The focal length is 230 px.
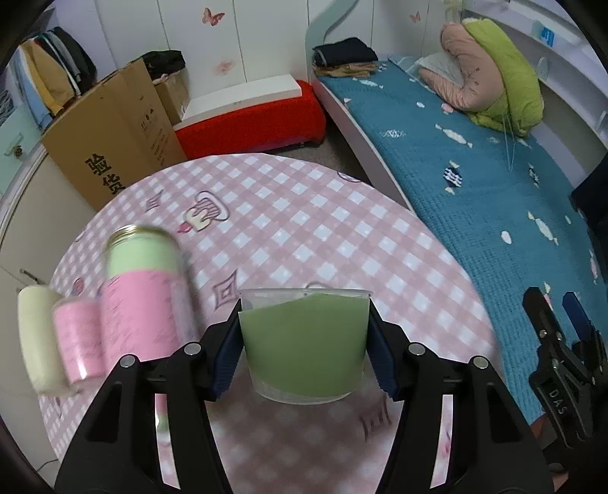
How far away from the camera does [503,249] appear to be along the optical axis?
46.2 cm

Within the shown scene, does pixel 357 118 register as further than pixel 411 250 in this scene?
Yes

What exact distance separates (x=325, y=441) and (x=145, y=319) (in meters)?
0.13

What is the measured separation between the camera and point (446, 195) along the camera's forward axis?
1.844ft

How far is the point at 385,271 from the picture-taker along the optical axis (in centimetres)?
17.0

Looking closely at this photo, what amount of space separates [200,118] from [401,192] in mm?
1023

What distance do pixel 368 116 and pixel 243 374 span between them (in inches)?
35.34

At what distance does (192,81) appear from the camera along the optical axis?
101.6 centimetres

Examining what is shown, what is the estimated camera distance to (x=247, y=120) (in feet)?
3.40

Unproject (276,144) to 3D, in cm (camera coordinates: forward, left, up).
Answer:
(121.3, 15.8, 55.5)

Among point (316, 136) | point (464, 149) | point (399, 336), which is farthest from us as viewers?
point (316, 136)

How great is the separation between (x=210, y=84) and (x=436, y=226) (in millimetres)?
1393

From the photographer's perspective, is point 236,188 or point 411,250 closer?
point 411,250

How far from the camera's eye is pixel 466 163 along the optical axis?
2.064ft

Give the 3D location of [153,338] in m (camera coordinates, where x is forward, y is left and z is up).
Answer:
(0.098, 0.080, -0.050)

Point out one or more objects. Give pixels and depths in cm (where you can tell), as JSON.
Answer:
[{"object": "small pink can", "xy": [78, 342]}, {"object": "pink checked table", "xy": [304, 236], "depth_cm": 19.1}, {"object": "cream cylinder", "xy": [36, 338]}, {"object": "red bench", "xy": [251, 118], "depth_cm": 102.9}, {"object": "cardboard box", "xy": [114, 141]}, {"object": "light green plastic cup", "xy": [304, 346], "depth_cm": 8.1}]

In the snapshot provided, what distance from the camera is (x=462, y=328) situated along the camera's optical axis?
0.14 m

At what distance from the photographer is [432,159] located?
0.64 m
